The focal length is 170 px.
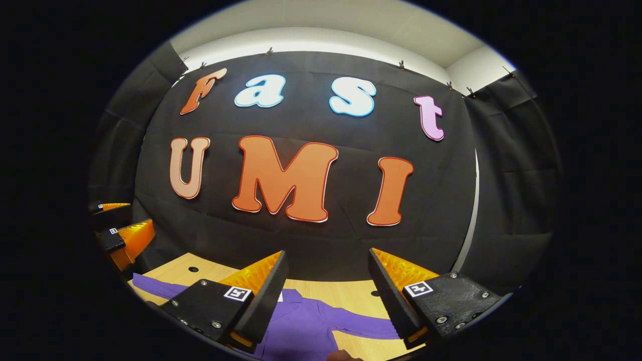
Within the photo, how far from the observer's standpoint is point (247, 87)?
50.8 centimetres

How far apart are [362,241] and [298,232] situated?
258mm

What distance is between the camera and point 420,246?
24.67 inches

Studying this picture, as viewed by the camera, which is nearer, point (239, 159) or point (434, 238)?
point (239, 159)

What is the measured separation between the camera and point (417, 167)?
1.902 ft

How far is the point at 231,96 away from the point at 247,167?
0.379 meters

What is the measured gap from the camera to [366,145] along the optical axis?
0.548 m

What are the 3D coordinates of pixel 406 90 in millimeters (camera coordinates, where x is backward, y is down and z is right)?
(-546, -500, 390)

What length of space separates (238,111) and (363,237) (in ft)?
2.472

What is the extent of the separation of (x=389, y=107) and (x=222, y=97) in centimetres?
71.2

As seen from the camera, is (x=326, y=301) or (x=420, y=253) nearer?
(x=326, y=301)

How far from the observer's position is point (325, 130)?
0.533m

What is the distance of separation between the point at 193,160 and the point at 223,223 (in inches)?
12.56

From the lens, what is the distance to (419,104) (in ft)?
1.818

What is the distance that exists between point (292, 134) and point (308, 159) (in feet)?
0.393

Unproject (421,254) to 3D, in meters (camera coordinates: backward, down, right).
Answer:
(-0.632, 0.403, 0.504)

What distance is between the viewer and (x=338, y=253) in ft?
1.968

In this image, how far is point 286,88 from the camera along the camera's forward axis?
520 mm

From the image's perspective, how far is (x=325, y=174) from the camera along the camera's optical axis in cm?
53.8

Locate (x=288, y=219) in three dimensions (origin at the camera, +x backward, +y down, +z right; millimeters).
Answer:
(-549, 137, -119)
